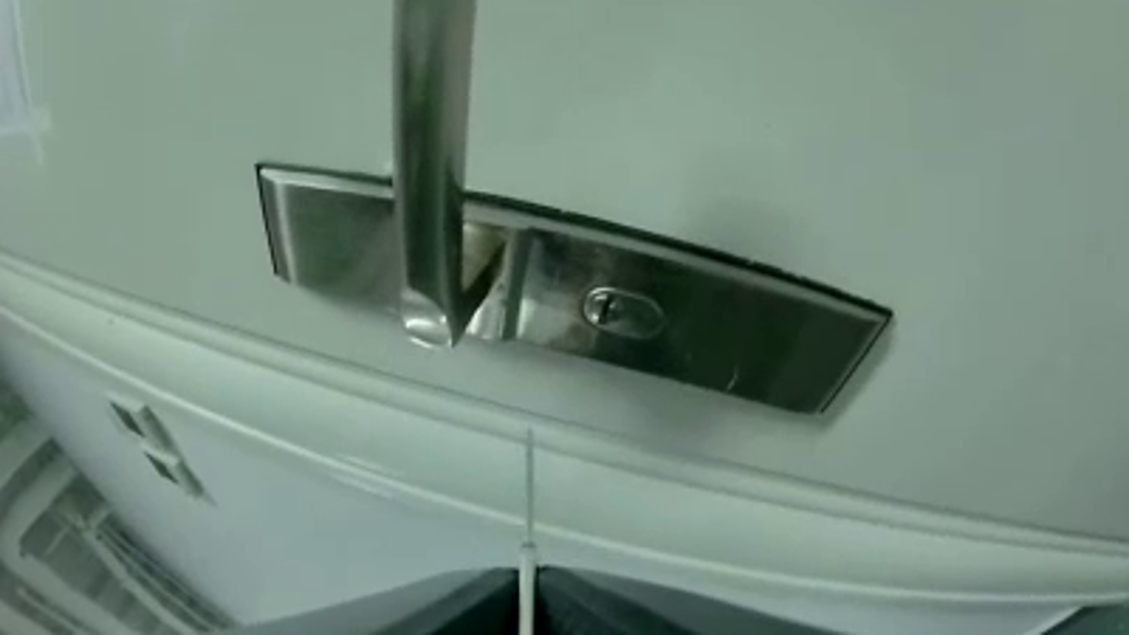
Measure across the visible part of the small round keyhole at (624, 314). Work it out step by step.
Physical size ≈ 4.2 cm
Edges: (580, 302), (664, 326)
Apparent size = √((664 − 580)² + (326 − 302)²) = 87 px
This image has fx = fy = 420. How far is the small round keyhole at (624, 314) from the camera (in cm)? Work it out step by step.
Distance from the camera = focal length × physical size / apparent size = 420 × 4.2 / 87 = 20.3 cm
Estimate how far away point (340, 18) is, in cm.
14.8
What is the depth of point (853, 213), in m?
0.152
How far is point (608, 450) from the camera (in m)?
0.270
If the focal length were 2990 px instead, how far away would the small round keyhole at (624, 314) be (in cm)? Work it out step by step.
Distance from the camera = focal length × physical size / apparent size = 2990 × 4.2 / 87 = 144.3 cm
